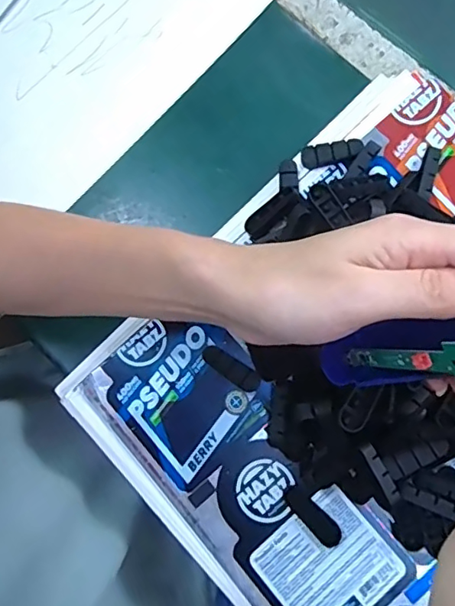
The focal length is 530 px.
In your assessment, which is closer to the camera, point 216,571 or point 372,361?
point 372,361

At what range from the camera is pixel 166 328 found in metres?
0.42

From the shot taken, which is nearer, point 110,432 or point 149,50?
point 110,432

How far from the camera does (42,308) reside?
0.34 m

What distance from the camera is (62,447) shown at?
45.9 cm

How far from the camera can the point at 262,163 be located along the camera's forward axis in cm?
43.6

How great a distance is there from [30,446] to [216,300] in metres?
0.25

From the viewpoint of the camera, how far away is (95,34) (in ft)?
1.48

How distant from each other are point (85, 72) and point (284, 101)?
0.581ft

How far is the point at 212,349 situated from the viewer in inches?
16.30

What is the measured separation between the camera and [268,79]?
1.459 feet

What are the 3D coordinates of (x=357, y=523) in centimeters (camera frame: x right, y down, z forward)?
(9.3, 15.8, 40.4)

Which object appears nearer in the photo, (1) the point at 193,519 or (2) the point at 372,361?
(2) the point at 372,361

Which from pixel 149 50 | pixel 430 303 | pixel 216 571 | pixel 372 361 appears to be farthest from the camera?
pixel 149 50

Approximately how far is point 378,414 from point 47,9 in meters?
0.44

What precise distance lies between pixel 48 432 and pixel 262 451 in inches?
7.29

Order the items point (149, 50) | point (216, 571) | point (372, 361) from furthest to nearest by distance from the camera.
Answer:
point (149, 50) > point (216, 571) > point (372, 361)

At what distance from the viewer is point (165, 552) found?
0.50 meters

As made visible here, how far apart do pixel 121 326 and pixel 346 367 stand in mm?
195

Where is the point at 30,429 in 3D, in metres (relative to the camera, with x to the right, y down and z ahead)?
(-0.162, 0.103, 0.440)

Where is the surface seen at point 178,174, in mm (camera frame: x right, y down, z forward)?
(-41, -108, 438)

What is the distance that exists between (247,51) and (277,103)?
56mm

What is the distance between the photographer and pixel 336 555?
0.40 meters
